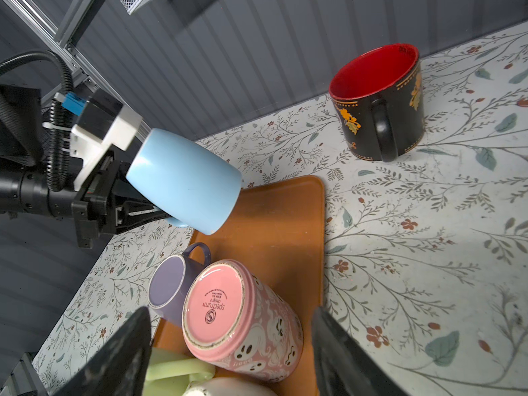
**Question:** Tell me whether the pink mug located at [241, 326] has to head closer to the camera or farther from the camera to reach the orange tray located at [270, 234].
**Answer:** farther

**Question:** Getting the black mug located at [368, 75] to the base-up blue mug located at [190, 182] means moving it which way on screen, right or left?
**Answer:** left

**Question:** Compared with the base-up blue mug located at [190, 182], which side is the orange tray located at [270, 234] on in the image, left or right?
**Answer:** right

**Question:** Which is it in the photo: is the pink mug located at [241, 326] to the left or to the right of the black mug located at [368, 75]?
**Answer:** left

